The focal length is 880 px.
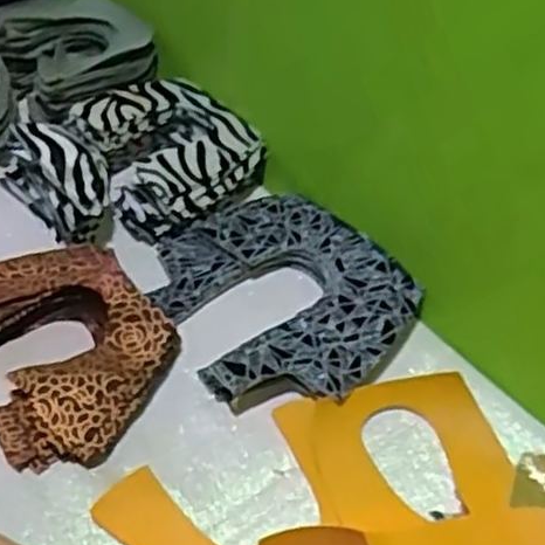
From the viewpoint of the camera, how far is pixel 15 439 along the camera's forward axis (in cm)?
58.9

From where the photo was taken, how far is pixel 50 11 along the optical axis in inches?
34.51

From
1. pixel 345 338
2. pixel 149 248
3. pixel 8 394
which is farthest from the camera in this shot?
pixel 149 248

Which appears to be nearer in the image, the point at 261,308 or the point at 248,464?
the point at 248,464

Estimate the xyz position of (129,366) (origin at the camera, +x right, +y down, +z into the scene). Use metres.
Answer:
(-0.103, 0.068, 0.624)

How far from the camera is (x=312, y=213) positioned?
29.71 inches

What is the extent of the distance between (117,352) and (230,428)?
0.323 feet

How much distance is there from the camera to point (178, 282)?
71.0 cm

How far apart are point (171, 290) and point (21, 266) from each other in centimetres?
12.0

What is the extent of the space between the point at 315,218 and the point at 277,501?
25.6cm

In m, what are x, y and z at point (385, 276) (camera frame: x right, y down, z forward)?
(0.087, 0.003, 0.714)

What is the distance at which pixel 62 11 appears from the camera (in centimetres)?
87.8

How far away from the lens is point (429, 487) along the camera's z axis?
61.0cm

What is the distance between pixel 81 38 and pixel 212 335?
0.384 meters

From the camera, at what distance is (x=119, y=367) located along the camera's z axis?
622mm

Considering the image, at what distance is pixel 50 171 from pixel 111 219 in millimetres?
74

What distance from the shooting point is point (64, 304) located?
0.673m

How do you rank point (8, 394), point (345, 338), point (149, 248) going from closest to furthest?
point (8, 394)
point (345, 338)
point (149, 248)

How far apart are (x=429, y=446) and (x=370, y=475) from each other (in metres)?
0.051

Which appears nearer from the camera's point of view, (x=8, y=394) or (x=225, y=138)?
(x=8, y=394)

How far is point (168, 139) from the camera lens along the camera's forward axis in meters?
0.826

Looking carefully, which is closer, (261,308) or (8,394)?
(8,394)

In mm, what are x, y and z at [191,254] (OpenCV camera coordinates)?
(-68, -15, 730)
